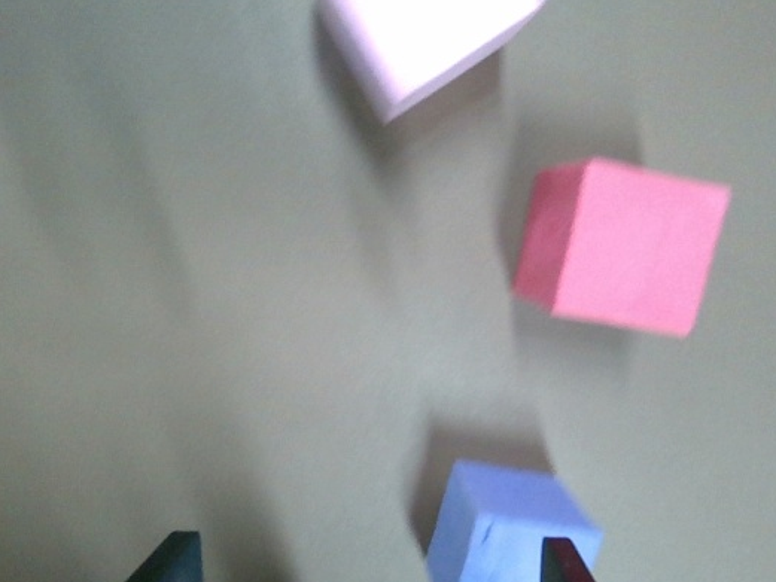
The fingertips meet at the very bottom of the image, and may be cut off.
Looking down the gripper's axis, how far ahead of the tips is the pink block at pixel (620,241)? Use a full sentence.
To be level with the pink block at pixel (620,241), the gripper must still advance 6.6 centimetres.
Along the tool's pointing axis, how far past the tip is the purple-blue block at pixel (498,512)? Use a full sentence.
Along the gripper's pointing direction, the purple-blue block at pixel (498,512) lies ahead of the fingertips by 8.9 centimetres.
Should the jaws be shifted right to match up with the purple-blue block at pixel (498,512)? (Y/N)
Y.
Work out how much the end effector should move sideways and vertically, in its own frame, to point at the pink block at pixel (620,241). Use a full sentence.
To center the pink block at pixel (620,241) on the tool axis, the gripper moves 9.2 centimetres to the right and 9.8 centimetres up.
